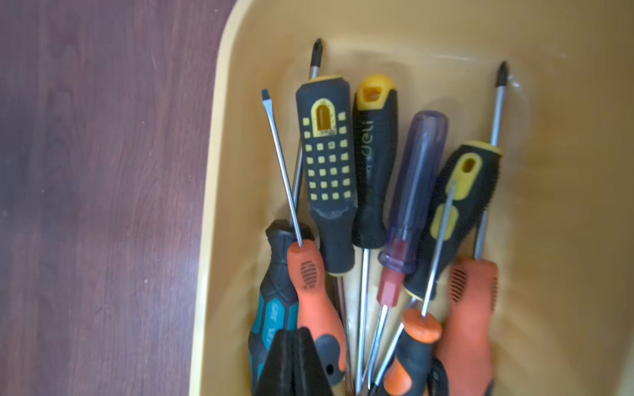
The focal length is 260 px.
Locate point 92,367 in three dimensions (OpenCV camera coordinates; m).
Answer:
(-0.186, 0.131, 0.198)

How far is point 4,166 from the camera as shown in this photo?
18.8 cm

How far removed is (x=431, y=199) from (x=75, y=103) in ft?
0.84

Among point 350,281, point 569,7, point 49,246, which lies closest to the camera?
point 569,7

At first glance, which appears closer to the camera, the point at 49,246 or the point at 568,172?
the point at 568,172

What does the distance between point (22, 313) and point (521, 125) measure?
386 mm

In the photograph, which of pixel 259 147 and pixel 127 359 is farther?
pixel 127 359

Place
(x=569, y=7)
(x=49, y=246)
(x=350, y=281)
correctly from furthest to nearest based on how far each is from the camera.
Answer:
1. (x=49, y=246)
2. (x=350, y=281)
3. (x=569, y=7)

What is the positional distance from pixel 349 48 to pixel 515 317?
16.6 cm

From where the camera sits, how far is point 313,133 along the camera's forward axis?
4.66 inches

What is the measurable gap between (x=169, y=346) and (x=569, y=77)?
0.934ft

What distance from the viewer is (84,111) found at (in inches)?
7.07

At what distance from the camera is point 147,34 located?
17.2cm

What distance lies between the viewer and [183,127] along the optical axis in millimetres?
175

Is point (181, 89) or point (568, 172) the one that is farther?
point (181, 89)

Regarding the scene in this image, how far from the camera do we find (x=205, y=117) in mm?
174

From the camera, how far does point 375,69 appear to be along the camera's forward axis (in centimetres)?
15.8

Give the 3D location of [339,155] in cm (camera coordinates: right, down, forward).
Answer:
(1.0, -1.8, 12.1)

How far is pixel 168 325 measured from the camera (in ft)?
0.62

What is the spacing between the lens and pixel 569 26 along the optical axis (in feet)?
0.39

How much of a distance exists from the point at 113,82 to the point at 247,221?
0.480ft

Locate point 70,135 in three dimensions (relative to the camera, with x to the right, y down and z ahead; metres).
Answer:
(-0.189, -0.044, 0.182)
